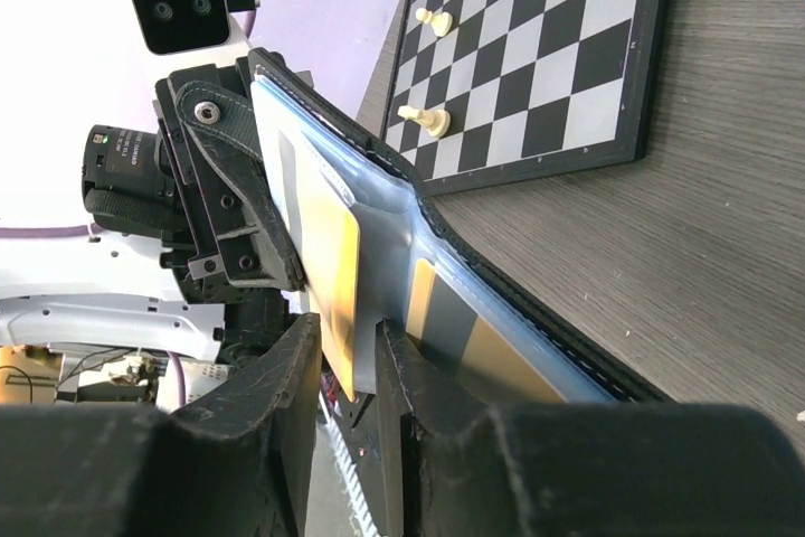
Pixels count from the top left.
Sweeping your eyes right to left across the picture, which one do you see second, the striped card seen at (451, 324) or the gold card seen at (328, 252)?
Answer: The gold card
If you edit the photo so the gold card seen at (328, 252) and the striped card seen at (451, 324) trade places, would the striped card seen at (451, 324) then be on the left or right of the gold card seen at (328, 252)?
Answer: Left
